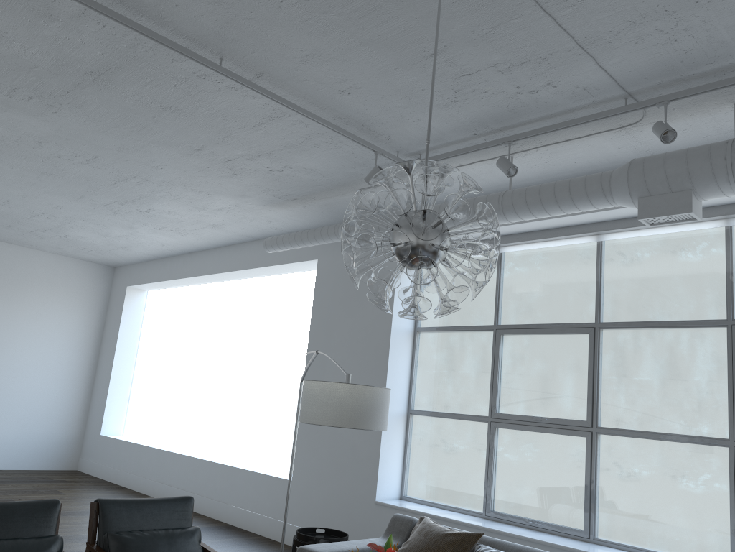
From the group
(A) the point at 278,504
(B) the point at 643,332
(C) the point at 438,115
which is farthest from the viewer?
(B) the point at 643,332

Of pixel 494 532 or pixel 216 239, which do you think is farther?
pixel 216 239

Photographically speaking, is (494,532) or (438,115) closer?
(438,115)

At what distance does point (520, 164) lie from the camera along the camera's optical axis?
4685 mm

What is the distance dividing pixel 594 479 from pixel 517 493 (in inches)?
477

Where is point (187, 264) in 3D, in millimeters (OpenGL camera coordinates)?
(-2489, 164, -8810)

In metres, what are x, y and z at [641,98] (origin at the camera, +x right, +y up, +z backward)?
(1.55, 1.00, -3.61)

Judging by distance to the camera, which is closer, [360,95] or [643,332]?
[360,95]

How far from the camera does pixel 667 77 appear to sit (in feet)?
11.0

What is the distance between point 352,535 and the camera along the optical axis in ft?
18.5

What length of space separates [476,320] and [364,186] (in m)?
11.5

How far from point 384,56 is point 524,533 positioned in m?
3.43

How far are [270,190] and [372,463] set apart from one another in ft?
8.63

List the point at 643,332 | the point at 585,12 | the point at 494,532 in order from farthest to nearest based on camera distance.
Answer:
the point at 643,332 > the point at 494,532 > the point at 585,12

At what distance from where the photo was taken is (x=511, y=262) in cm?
1764

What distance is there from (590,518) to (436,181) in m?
3.53

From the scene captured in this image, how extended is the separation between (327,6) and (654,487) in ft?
60.0

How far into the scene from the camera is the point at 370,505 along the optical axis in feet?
18.3

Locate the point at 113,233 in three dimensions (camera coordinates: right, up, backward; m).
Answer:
(-3.24, 0.54, -8.12)

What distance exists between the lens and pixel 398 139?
4463 mm

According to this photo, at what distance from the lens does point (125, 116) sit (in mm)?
4542

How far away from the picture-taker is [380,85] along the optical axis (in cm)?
375

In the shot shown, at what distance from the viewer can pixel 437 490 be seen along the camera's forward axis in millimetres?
14582
